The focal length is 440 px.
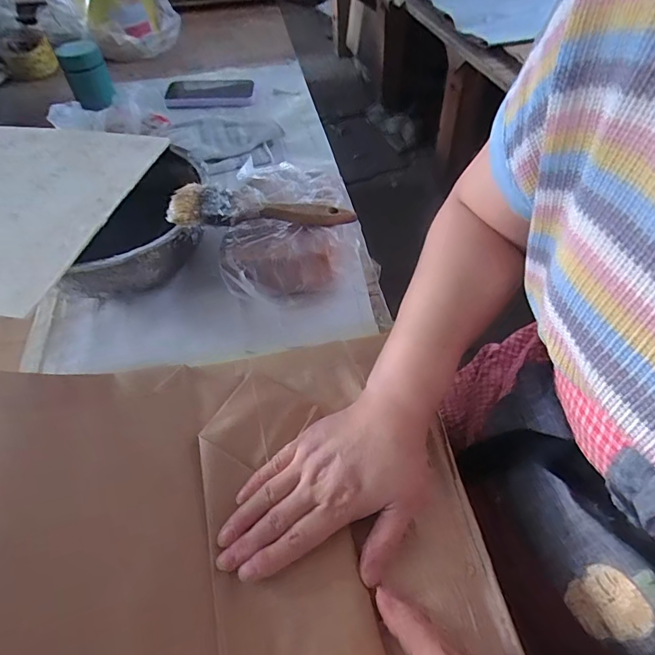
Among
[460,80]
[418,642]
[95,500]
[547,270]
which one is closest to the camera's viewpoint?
[418,642]

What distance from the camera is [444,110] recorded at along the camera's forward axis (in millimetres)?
1346

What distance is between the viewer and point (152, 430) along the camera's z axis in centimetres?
36.5

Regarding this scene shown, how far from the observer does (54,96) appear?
35.45 inches

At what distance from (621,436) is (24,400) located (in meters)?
0.43

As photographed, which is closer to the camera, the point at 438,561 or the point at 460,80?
the point at 438,561

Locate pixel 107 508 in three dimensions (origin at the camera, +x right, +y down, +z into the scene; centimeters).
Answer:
(-16.2, 13.3, 32.1)

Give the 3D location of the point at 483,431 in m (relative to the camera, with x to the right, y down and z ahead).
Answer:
(0.141, 0.094, 0.395)

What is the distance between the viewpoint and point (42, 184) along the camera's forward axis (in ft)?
1.54

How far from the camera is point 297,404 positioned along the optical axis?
0.38 metres

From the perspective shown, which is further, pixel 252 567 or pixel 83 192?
pixel 83 192

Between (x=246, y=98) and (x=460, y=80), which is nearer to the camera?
(x=246, y=98)

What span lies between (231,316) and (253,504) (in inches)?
7.83

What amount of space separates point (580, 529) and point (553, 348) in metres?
0.12

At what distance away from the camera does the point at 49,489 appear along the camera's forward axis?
0.32 m

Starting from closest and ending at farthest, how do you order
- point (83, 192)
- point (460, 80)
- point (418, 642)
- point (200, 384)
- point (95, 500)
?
point (418, 642), point (95, 500), point (200, 384), point (83, 192), point (460, 80)

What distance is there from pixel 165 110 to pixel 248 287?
19.61 inches

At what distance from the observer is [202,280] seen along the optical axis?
476 millimetres

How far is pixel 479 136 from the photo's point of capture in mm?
1461

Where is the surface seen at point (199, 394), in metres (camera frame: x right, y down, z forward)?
(-0.112, 0.059, 0.384)

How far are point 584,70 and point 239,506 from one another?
0.34 metres

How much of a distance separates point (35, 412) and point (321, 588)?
0.866 feet

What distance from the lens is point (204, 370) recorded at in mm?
404
